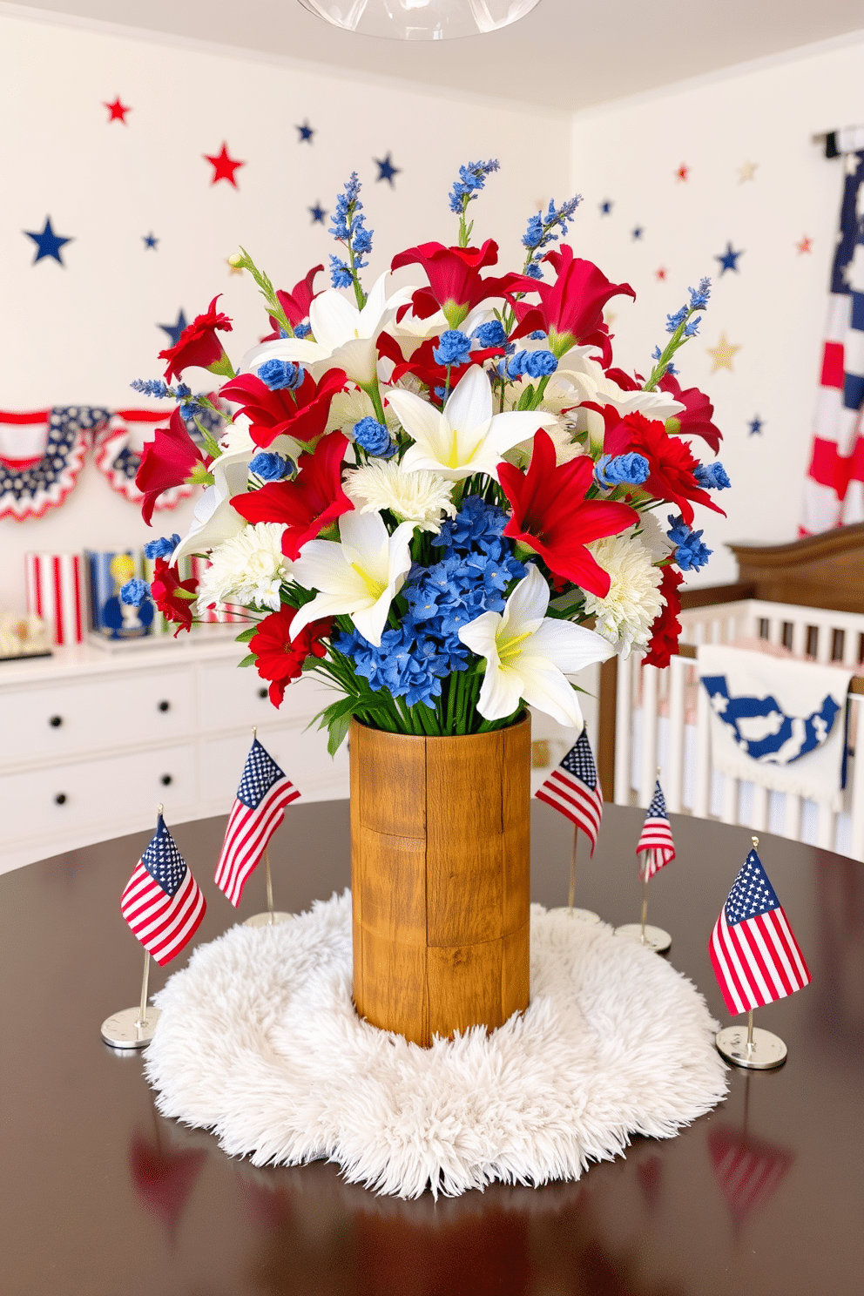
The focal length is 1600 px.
### Looking at the picture, what's the actual width of the flower arrangement @ (435, 482)? Roughly is fine. Answer in a sentence.
My estimate is 0.4 meters.

### Which would need a longer box to fit in, the striped box @ (57, 594) or the wooden vase @ (441, 879)? Answer in a sentence.
The wooden vase is bigger in reality.

### Straight-line distance, the flower arrangement @ (435, 482) to the wooden vase @ (441, 879)? Roughly is fine. Tell me briefly.
Just about 0.3 meters.

### So how long's the white fluffy rug @ (448, 1094)? Roughly is fine. Tell me briefly.
Best guess, 0.5 meters.

